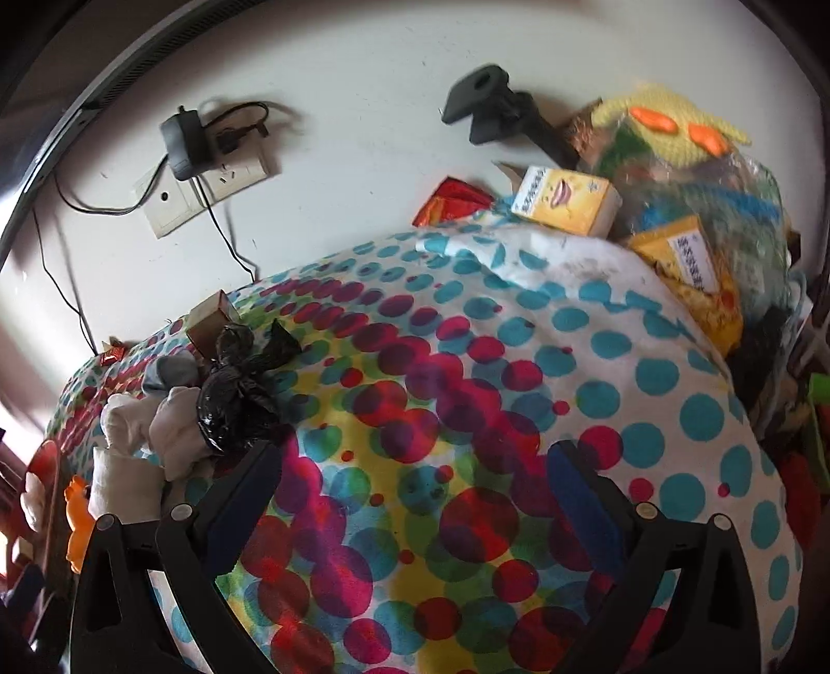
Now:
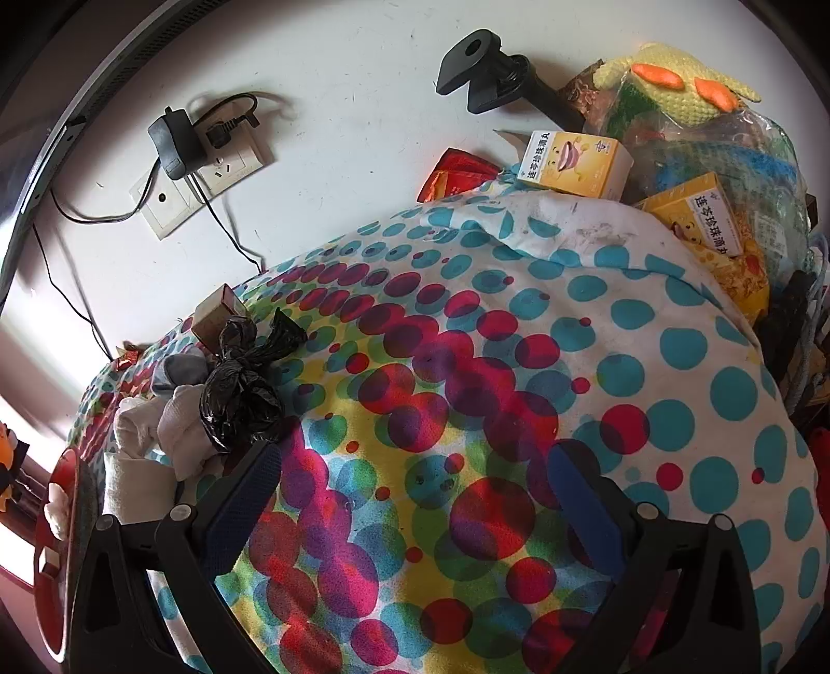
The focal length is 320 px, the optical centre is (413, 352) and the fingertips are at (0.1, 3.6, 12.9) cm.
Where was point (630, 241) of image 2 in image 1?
[612, 277]
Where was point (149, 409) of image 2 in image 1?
[141, 408]
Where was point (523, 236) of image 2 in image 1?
[513, 267]
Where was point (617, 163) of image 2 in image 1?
[607, 203]
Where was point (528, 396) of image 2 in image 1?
[513, 416]
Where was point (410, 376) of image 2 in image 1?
[402, 393]
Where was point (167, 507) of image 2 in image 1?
[157, 506]
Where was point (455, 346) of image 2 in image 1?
[446, 366]
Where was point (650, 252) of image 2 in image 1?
[630, 288]
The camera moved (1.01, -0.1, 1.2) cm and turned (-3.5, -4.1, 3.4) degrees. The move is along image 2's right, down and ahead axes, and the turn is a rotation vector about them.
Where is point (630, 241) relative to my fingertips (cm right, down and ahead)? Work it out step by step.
Same point in image 1: (612, 277)
Lens distortion: too large to triangulate
Depth ≈ 15.0 cm
Right of the camera ≈ 12.9 cm
Down from the camera ≈ -6.6 cm
Offset = (right, down, depth) − fingertips = (12.9, -6.6, 15.0) − (0.1, 3.6, 12.9) = (12.8, -10.2, 2.1) cm
Would closing now pinch that exact spot? no
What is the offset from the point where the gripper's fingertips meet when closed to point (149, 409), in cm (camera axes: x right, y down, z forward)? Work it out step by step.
Same point in image 1: (141, 408)
Lens distortion: significant, but it mostly cancels in the depth
Corrected for the turn = (141, 408) rotated by (3.5, 4.1, -3.4) degrees = (184, 400)
Parallax in x = 184 − 149 = 35 px
Pixels from centre = 184 − 413 = -229 px
Depth = (focal length × move right − pixels from centre × move ahead) / parallax = (320 × 1.01 − (-229) × 1.2) / 35 = (323.2 − (-274.8)) / 35 = 598 / 35 = 17.1 cm
Right of the camera ≈ -19.3 cm
Down from the camera ≈ 4.2 cm
Offset = (right, down, depth) − fingertips = (-19.3, 4.2, 17.1) − (0.1, 3.6, 12.9) = (-19.4, 0.6, 4.2) cm
Would closing now pinch that exact spot? no
